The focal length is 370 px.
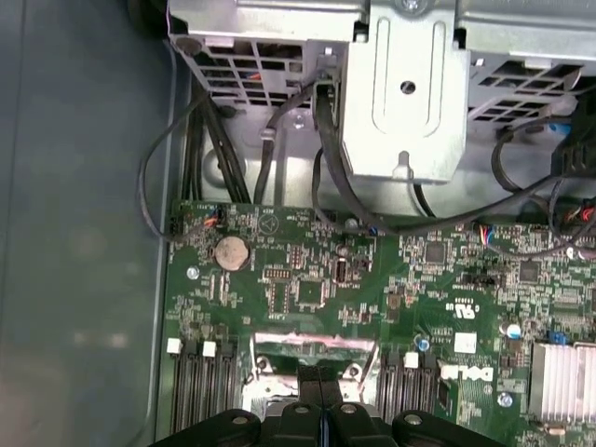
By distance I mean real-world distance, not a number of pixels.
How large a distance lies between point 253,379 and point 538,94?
219 millimetres

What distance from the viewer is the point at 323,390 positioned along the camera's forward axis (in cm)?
12.7

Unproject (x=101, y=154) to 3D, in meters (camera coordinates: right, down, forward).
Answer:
(-0.081, -0.031, 0.153)

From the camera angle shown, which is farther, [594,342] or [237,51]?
[594,342]

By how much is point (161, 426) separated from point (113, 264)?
117mm

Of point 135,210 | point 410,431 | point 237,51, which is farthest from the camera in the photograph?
point 135,210

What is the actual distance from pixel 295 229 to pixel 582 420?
20.8 cm

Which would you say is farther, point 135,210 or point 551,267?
point 551,267

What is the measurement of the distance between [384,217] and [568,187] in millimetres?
123

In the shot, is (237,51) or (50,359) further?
(237,51)

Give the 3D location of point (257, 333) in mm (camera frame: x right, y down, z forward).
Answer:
(-23, 65, 225)

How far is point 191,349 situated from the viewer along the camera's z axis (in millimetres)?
208

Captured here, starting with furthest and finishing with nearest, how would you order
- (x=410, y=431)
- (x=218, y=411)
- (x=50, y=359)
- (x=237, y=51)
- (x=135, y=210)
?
(x=218, y=411) > (x=135, y=210) > (x=237, y=51) > (x=50, y=359) > (x=410, y=431)

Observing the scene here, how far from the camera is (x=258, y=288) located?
0.225 m

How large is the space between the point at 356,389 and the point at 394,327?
0.143 ft

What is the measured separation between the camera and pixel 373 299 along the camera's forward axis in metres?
0.224

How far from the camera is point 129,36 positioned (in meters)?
0.168

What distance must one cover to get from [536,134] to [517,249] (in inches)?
3.10

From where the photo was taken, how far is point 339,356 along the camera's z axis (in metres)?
0.224

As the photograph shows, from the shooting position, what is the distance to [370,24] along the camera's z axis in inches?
5.70

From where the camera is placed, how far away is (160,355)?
0.225m

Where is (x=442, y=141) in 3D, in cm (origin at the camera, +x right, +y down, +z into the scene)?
(5.7, -3.3, 14.3)

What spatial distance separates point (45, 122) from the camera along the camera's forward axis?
0.393 ft
